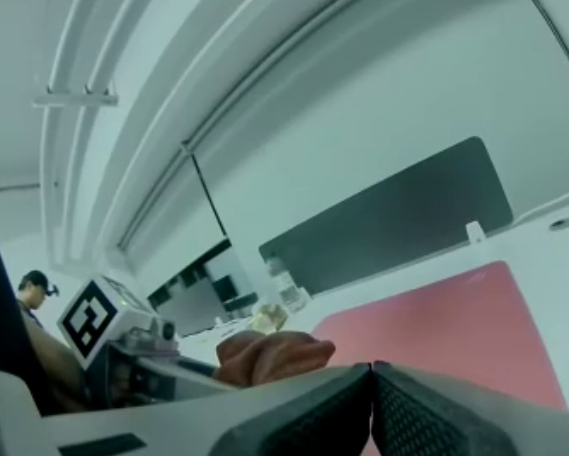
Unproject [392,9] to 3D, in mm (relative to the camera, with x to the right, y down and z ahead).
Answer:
(335, -833, 743)

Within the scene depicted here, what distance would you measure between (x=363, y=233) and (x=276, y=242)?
0.324 metres

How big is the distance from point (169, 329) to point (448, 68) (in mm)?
1006

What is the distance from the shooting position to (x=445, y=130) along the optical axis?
72.8cm

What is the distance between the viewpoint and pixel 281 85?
3.651 ft

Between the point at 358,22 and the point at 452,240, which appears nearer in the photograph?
the point at 452,240

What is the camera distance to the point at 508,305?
0.794 ft

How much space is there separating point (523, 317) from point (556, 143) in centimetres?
74.2

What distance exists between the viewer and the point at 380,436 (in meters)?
0.085

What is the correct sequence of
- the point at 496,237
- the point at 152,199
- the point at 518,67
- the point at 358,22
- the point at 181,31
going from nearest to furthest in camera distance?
the point at 496,237 → the point at 518,67 → the point at 358,22 → the point at 181,31 → the point at 152,199

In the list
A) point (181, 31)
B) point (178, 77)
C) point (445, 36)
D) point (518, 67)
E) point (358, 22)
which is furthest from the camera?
point (178, 77)

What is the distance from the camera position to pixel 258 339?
226mm

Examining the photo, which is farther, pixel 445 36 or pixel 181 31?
pixel 181 31

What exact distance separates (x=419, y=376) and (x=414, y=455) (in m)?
0.031

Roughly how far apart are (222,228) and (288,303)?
0.844 meters

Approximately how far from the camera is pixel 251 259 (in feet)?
4.807

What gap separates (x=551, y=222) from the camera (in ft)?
1.177

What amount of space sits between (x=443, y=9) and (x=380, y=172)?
658mm

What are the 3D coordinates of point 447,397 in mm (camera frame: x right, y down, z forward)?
(48, 56, 62)

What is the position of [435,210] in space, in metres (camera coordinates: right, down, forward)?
(0.371, -0.048, 0.568)

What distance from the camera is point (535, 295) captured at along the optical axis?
222mm

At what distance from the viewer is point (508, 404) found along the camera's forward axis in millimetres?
49

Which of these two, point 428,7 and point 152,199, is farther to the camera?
point 152,199
